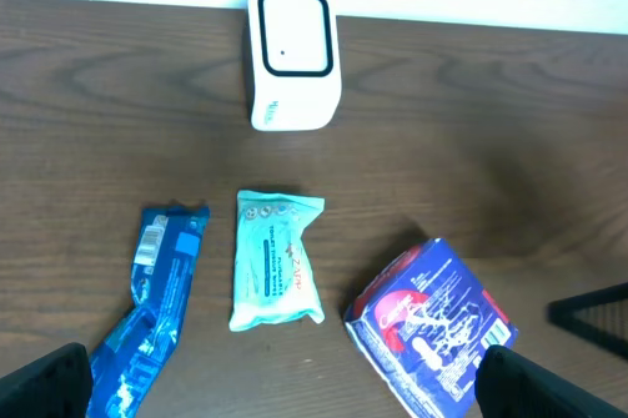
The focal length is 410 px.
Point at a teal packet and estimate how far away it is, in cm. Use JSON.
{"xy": [276, 297], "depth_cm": 34.2}
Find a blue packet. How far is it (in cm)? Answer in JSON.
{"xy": [135, 349], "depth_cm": 30.8}
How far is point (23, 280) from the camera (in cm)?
33.5
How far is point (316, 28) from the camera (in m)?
0.39
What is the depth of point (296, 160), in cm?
43.2
